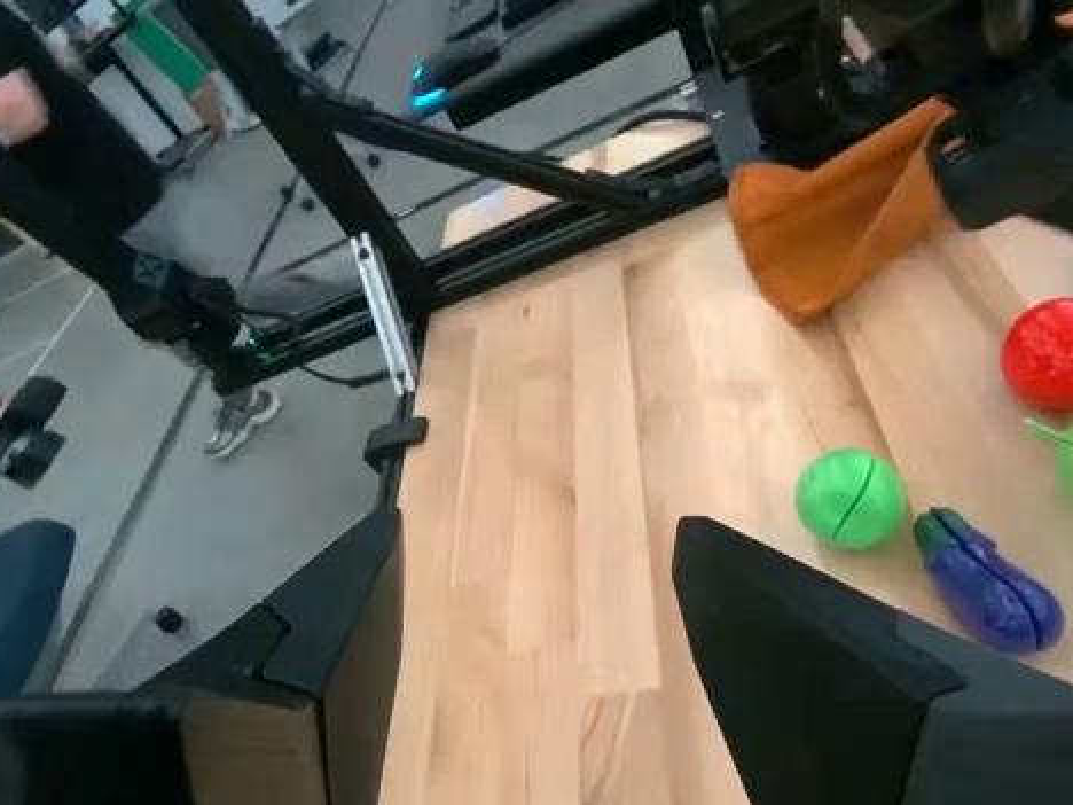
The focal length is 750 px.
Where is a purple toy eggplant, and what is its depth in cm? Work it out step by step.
Location: (1005, 606)
Edge pixels: (954, 616), (1004, 559)
Size in pixels = √((1004 − 954)² + (616 − 559)²) = 76 px
Physical size ≈ 3.2 cm
Distance from the camera = focal length × physical size ÷ size in pixels = 750 × 3.2 ÷ 76 = 31.6 cm
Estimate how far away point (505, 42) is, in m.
0.947
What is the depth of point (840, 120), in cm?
57.2
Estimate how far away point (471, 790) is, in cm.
40.2
